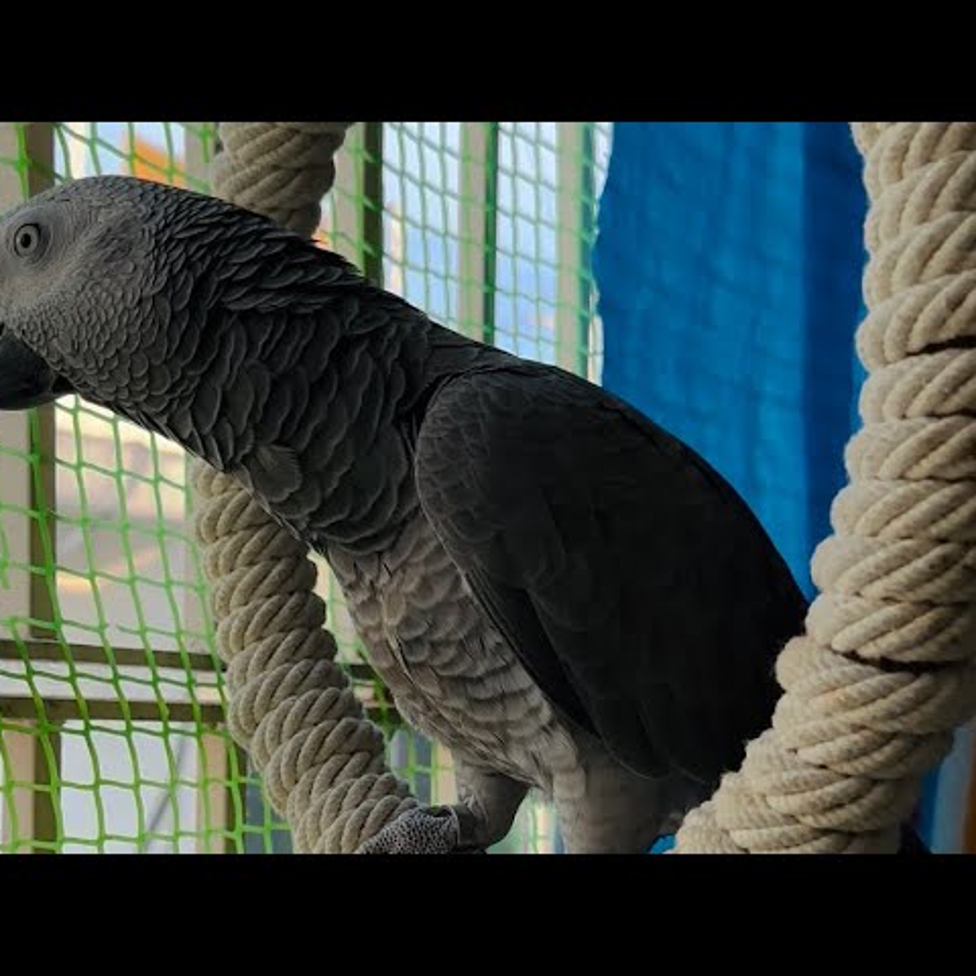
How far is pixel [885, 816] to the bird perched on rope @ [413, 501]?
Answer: 21.3 centimeters
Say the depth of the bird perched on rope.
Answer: 62.7 centimeters
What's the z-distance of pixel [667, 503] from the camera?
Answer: 63.7 centimeters
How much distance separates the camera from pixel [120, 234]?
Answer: 65.3 centimeters
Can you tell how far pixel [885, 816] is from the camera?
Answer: 45.9 centimeters
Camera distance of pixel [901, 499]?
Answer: 44.8 centimeters
